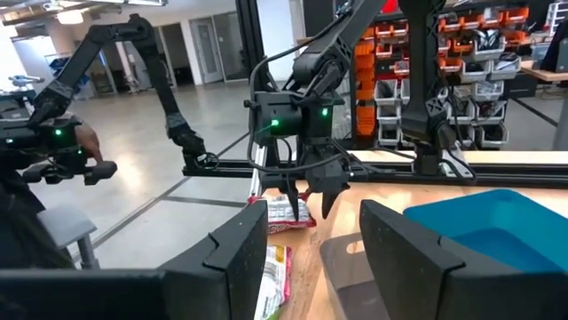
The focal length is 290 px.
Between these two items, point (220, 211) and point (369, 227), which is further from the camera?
point (220, 211)

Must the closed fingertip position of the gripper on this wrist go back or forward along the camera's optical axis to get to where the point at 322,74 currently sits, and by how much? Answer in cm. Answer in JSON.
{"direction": "forward", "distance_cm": 29.8}

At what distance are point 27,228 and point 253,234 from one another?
102.3 cm

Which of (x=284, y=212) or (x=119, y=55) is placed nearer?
(x=284, y=212)

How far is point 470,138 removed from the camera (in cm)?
197.8

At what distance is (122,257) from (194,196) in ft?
2.460

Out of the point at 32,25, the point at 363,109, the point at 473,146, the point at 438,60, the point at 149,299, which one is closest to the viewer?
the point at 149,299

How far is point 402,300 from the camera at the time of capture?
7.5cm

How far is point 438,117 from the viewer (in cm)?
55.4

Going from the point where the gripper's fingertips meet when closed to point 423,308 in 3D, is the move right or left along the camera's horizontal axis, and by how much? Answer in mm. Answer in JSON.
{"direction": "right", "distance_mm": 21}

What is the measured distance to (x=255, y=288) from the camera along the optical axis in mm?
84

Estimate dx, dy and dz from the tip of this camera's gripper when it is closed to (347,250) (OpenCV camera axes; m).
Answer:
(0.072, 0.099, 0.271)

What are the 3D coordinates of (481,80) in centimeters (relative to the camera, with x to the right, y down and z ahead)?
(123.2, -50.7, 178.7)

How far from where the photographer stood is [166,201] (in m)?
2.441

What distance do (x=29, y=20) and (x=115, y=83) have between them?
4.665ft

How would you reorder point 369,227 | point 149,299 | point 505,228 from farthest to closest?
point 505,228
point 369,227
point 149,299

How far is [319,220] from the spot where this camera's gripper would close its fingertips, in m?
0.446

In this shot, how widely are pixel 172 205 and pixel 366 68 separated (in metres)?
1.943

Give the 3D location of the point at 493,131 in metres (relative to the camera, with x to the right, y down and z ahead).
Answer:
(1.416, -0.205, 1.931)

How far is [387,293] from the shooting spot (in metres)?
0.084

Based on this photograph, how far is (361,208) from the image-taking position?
0.343 ft

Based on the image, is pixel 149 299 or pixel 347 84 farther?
pixel 347 84

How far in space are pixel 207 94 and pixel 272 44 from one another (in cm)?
152.6

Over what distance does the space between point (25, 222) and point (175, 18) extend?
4.797m

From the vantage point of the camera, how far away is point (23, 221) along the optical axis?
0.810m

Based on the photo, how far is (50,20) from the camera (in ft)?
14.603

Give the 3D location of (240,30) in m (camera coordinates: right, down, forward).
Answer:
(-0.092, -0.271, 0.595)
